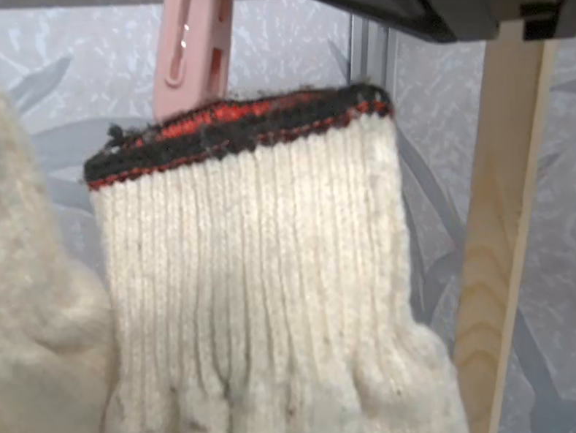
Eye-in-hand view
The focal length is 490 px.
whats closer to the camera the spot at pixel (74, 104) or the spot at pixel (349, 227) Answer: The spot at pixel (349, 227).
Estimate the distance between the camera and the spot at pixel (318, 376). Answer: Roughly 9.3 centimeters.
From the camera, how far is the spot at pixel (456, 136)? Answer: Roughly 48.3 centimeters.
How much distance separates the camera from the spot at pixel (523, 431)? Answer: Roughly 49.3 centimeters.
